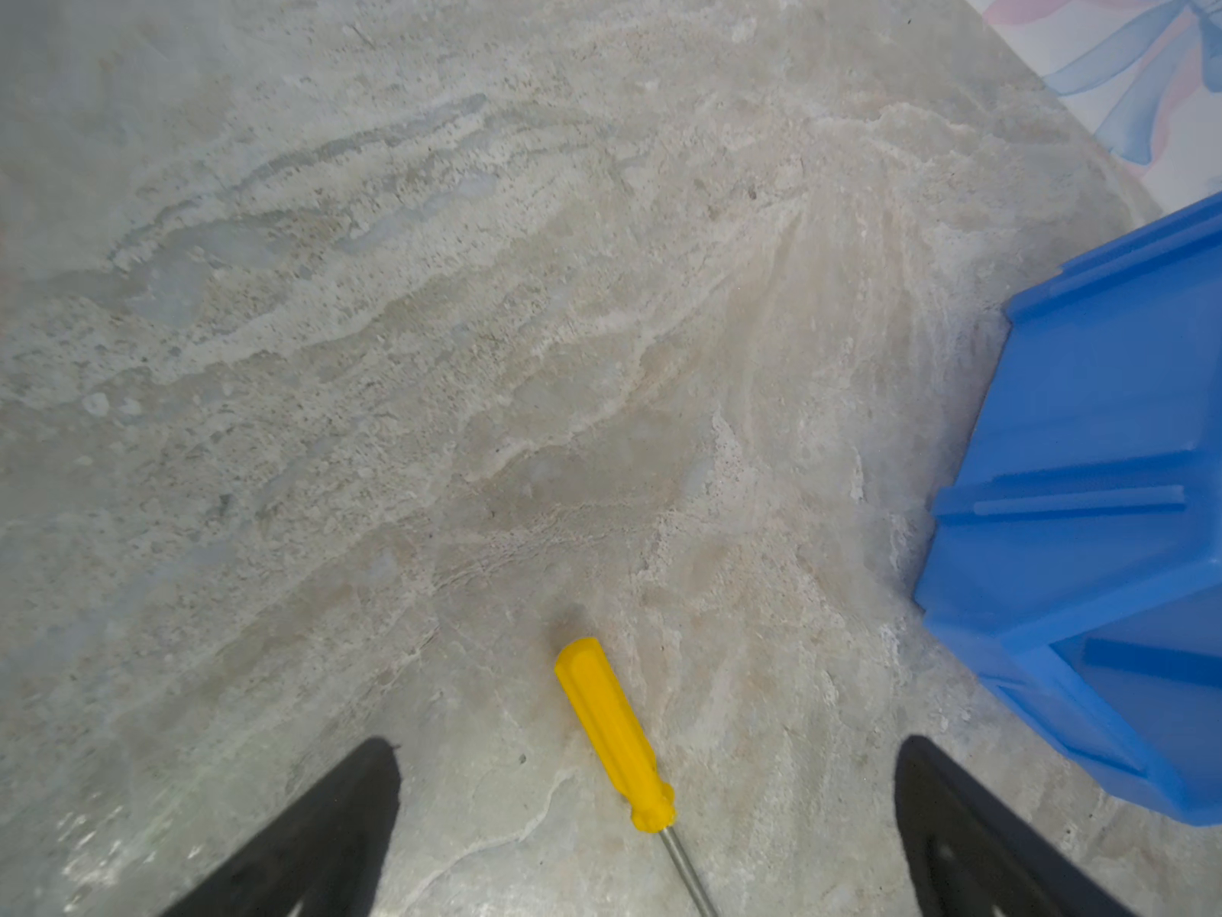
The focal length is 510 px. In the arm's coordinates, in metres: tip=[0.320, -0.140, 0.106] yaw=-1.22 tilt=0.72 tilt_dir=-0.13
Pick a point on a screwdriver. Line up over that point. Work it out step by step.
Screwdriver: pixel (584, 673)
Spot straight below the gripper: (538, 664)
Error right in the image ≈ 0.013 m
Error up in the image ≈ 0.000 m
Image right, in the arm's axes = (cos(yaw), sin(yaw)) = (cos(-1.22), sin(-1.22)) = (0.344, -0.939)
Image up, in the arm's axes = (-sin(yaw), cos(yaw)) = (0.939, 0.344)
Move = error right × image right + error up × image up = 0.013 × (0.344, -0.939) + 0.000 × (0.939, 0.344) = (0.004, -0.012) m
Goal = tip + move = (0.320, -0.140) + (0.004, -0.012) = (0.324, -0.152) m
Length of the move = √(0.004² + (-0.012)²) = 0.013 m
Lined up before moving (within 0.02 m)? 0.013 < 0.02, so yes
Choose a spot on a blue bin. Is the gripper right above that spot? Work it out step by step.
Blue bin: pixel (1155, 584)
Spot straight below the gripper: (538, 664)
Error right in the image ≈ 0.176 m
Error up in the image ≈ 0.026 m
Image right, in the arm's axes = (cos(yaw), sin(yaw)) = (cos(-1.22), sin(-1.22)) = (0.344, -0.939)
Image up, in the arm's axes = (-sin(yaw), cos(yaw)) = (0.939, 0.344)
Move = error right × image right + error up × image up = 0.176 × (0.344, -0.939) + 0.026 × (0.939, 0.344) = (0.085, -0.156) m
Goal = tip + move = (0.320, -0.140) + (0.085, -0.156) = (0.405, -0.296) m
Length of the move = √(0.085² + (-0.156)²) = 0.178 m
Lined up (within 0.02 m)? 0.178 ≥ 0.02, so no
